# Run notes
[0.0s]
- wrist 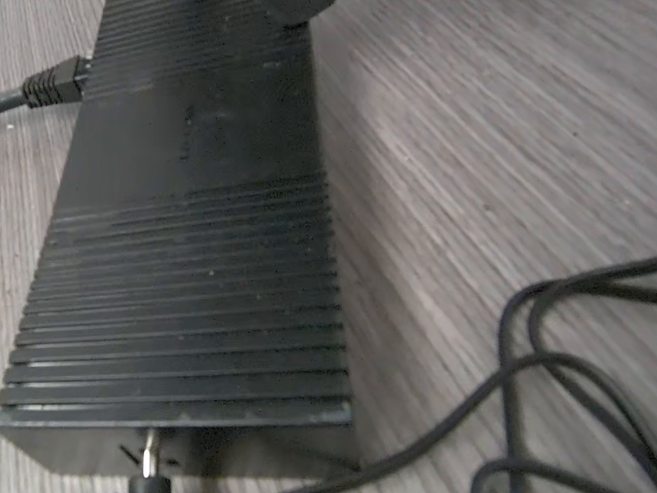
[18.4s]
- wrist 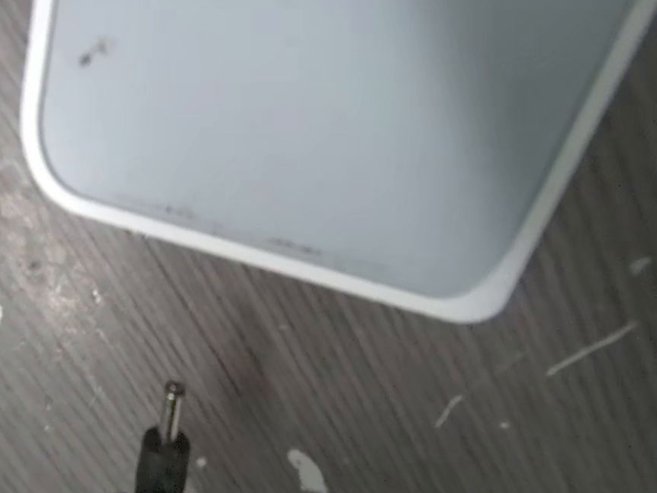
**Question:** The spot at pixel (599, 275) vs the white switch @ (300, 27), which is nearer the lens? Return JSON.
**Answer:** {"answer": "white switch @ (300, 27)"}

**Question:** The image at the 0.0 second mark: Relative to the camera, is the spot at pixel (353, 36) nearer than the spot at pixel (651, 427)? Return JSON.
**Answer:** {"answer": false}

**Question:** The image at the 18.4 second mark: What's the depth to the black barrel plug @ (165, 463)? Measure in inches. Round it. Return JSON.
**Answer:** {"answer_in": 3}

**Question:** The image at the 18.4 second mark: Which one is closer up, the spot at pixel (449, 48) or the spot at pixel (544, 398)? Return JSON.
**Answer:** {"answer": "spot at pixel (449, 48)"}

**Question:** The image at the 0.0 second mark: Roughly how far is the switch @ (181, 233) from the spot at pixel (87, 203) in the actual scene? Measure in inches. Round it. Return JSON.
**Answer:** {"answer_in": 1}

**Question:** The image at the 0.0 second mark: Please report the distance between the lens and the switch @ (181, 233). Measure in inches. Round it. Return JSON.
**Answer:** {"answer_in": 4}

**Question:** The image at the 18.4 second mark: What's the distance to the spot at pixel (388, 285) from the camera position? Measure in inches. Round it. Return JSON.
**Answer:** {"answer_in": 4}

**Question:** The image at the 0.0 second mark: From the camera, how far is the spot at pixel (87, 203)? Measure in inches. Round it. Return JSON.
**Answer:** {"answer_in": 4}

